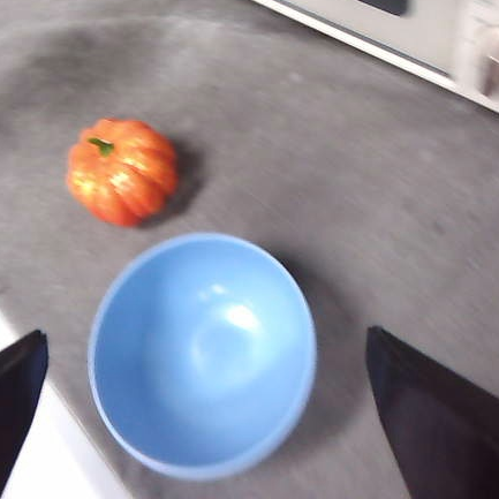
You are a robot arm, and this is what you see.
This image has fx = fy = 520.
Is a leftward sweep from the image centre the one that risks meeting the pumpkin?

yes

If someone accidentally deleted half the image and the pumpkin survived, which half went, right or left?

right

